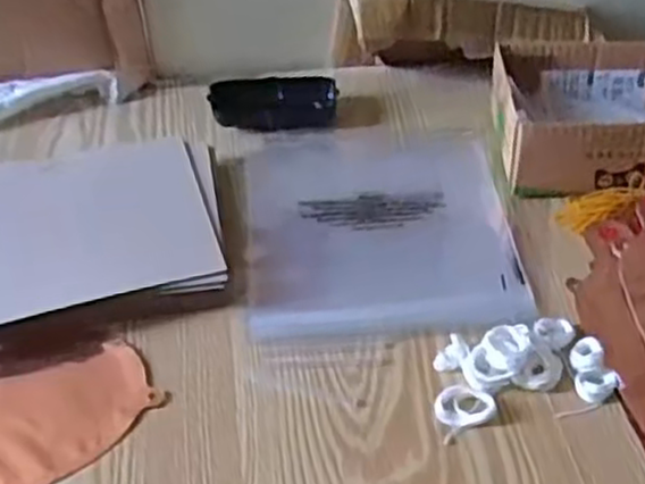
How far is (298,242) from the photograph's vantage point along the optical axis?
0.63m

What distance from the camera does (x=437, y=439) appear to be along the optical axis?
0.50 metres

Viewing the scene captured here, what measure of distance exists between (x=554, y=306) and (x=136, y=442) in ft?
0.98

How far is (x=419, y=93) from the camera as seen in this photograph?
785 mm

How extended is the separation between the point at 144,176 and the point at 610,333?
14.83 inches

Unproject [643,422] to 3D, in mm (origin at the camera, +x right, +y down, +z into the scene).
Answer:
(204, 114, 499)

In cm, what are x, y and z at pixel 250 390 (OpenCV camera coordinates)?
(-4.6, 9.7, 53.6)

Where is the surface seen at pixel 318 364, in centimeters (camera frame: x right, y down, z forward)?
(-0.2, 8.2, 55.1)

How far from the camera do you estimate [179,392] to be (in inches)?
21.22

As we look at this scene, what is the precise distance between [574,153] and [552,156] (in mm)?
17

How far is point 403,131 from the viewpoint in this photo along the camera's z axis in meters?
0.74

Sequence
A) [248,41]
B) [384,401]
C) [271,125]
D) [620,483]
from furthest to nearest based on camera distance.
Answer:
[248,41], [271,125], [384,401], [620,483]

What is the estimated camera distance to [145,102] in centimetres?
79.5

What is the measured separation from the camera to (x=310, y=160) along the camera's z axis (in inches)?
28.20

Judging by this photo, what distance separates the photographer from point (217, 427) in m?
0.52

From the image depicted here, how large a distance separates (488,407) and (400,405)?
57 mm

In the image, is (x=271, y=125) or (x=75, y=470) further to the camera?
(x=271, y=125)

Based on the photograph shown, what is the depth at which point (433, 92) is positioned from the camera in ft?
2.57

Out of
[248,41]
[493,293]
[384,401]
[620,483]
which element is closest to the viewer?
[620,483]

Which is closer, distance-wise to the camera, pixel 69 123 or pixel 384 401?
pixel 384 401

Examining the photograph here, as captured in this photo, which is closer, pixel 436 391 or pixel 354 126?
pixel 436 391

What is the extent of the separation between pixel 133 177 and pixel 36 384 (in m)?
0.19

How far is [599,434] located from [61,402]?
0.34 metres
